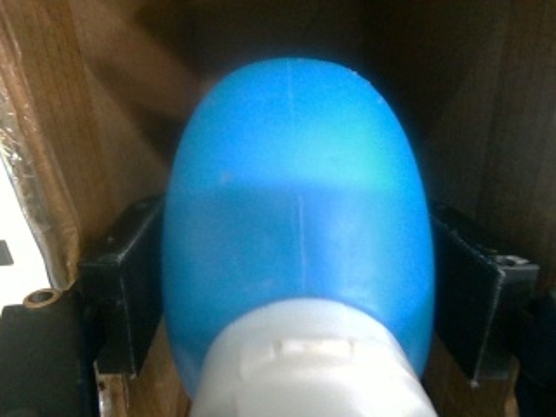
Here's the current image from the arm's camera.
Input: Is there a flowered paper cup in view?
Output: No, there isn't
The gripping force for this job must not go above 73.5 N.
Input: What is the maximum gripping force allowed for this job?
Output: 73.5 N
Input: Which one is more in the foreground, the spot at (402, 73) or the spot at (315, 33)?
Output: spot at (402, 73)
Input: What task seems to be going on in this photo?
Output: A gripper is grasping a blue bottle between its black jaws.
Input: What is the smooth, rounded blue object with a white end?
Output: A plastic bottle
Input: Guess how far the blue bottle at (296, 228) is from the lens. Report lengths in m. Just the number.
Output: 0.066
